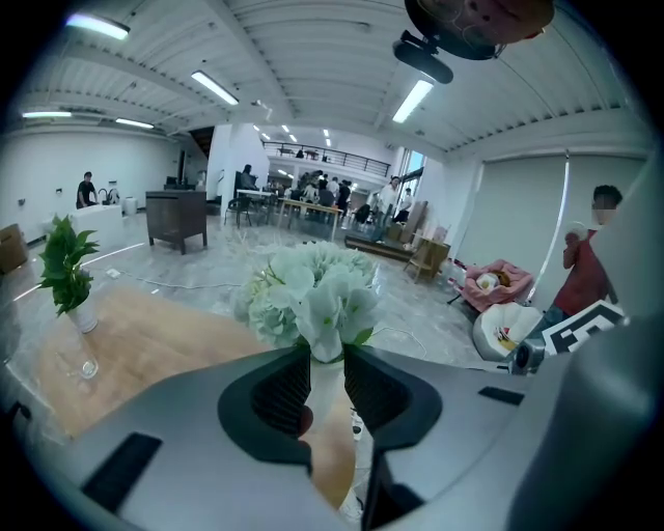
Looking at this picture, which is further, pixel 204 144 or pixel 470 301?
pixel 204 144

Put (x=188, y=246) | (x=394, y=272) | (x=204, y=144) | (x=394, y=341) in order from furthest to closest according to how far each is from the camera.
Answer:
(x=204, y=144)
(x=394, y=272)
(x=188, y=246)
(x=394, y=341)

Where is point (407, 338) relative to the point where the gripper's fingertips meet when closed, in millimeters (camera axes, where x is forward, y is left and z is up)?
(1181, -691, -591)

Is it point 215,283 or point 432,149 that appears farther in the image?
point 432,149

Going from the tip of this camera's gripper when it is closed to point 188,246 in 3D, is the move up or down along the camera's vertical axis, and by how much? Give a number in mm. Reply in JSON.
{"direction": "up", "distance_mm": 365}

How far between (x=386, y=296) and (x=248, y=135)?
18.870 feet

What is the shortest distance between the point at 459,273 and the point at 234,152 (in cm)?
597.0

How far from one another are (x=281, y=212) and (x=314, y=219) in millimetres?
1002

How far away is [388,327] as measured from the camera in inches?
54.73

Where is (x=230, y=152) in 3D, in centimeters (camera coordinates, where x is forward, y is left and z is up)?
(328.9, 271.6, 314.8)

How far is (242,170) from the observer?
3.930m

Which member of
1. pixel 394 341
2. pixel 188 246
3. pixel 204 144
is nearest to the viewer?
pixel 394 341

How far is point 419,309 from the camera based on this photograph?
68.67 inches

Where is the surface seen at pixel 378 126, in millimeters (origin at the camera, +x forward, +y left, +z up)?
(2684, -1040, 3136)

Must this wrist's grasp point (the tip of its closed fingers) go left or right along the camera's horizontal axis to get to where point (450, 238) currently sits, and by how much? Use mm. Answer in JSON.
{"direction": "right", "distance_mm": 2621}

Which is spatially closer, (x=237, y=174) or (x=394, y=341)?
(x=394, y=341)

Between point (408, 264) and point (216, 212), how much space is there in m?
5.085

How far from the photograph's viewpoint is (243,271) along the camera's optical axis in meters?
1.580

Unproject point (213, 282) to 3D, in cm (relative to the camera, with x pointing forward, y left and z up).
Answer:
(127.2, 109.8, -13.3)

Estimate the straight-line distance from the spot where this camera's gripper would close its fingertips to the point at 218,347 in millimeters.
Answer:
403

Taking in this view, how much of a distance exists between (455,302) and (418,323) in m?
1.140

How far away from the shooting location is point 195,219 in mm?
1590

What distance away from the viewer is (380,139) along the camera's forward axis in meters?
3.022

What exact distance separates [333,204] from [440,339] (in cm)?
315.2

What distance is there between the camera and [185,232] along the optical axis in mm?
1483

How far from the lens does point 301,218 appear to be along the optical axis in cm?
396.2

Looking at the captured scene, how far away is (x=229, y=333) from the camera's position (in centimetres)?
38.4
